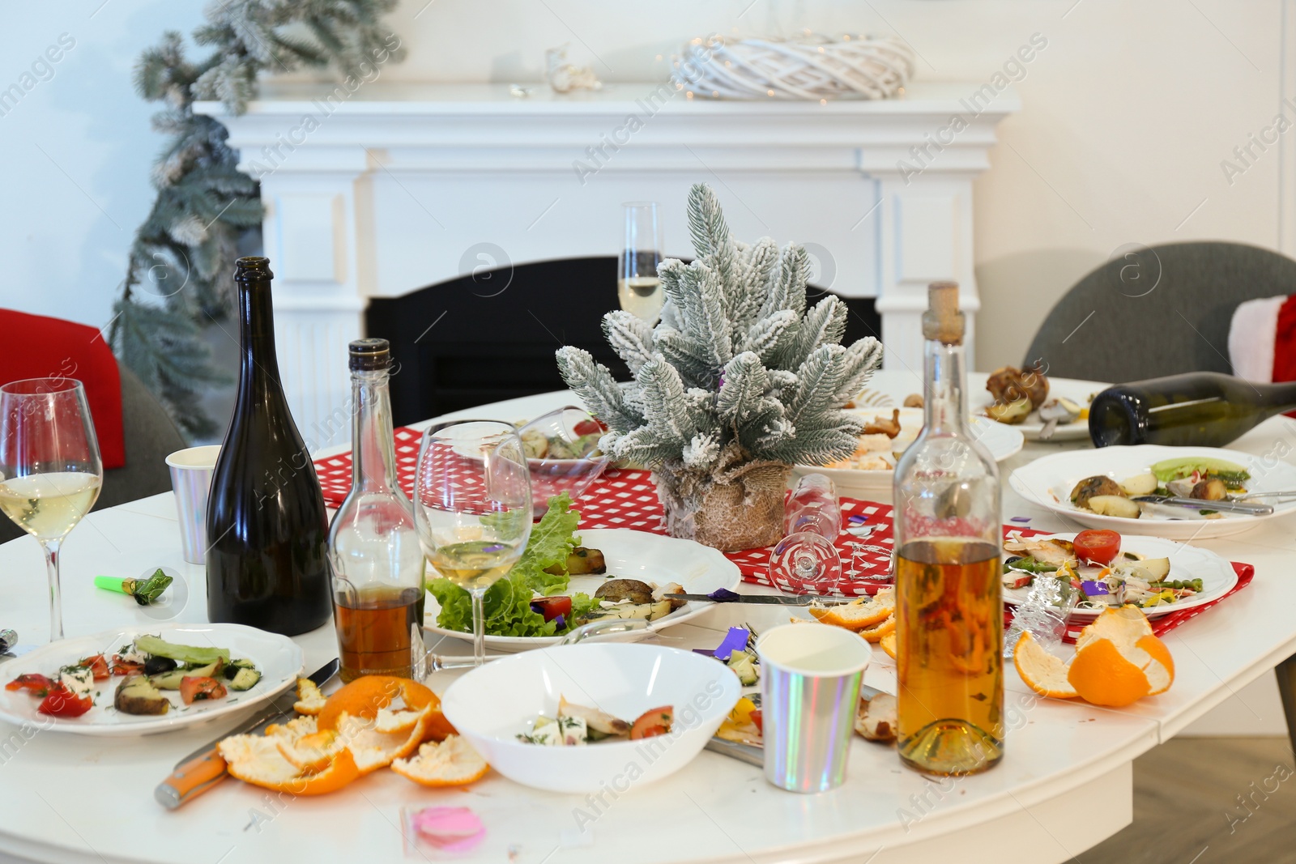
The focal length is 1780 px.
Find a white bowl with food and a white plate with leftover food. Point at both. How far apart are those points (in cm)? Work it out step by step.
White bowl with food: pixel (591, 712), depth ≈ 112.6 cm
White plate with leftover food: pixel (624, 589), depth ≈ 132.7 cm
Gap across the image ≈ 6.3 cm
Depth gap = 132.7 - 112.6 = 20.1 cm
Straight-line distance = √(gap across the image² + depth gap²) = √(6.3² + 20.1²) = 21.1 cm
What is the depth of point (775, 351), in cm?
144.8
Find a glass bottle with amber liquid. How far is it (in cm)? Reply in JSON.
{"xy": [949, 570], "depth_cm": 107.7}
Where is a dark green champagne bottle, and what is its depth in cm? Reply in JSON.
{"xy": [265, 491], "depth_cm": 131.2}
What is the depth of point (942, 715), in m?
1.092
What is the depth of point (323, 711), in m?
1.147
